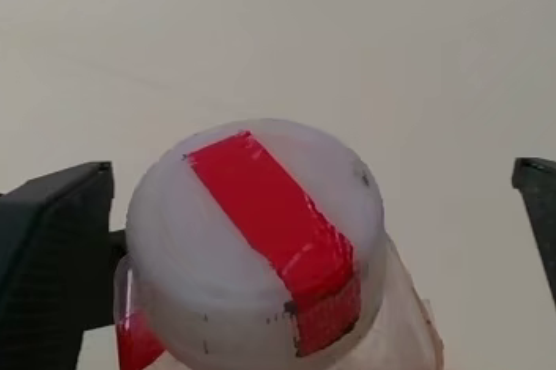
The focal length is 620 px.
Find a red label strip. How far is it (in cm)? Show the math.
Position in the image: (271, 210)
Endpoints: (232, 137), (344, 332)
Apparent size = √((344 - 232)² + (332 - 137)²) = 225 px
True size ≈ 3.3 cm
Depth = focal length · true size / apparent size = 620 · 3.3 / 225 = 9.1 cm
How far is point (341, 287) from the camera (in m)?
0.082
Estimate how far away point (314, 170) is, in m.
0.093
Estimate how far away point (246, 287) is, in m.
0.081
